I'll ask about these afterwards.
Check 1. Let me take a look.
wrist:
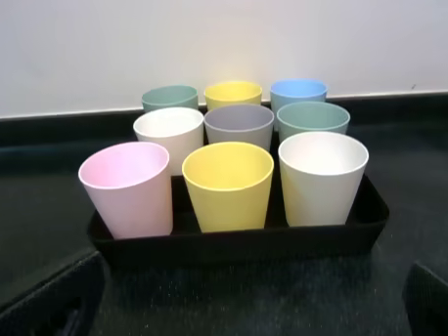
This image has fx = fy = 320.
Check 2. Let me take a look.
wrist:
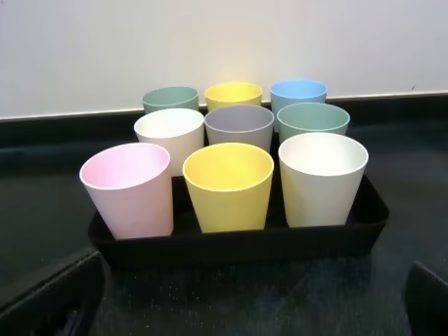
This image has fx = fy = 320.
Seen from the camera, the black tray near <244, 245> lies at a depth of 27.1 centimetres.
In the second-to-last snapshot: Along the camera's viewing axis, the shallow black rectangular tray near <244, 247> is 27.1 centimetres out.
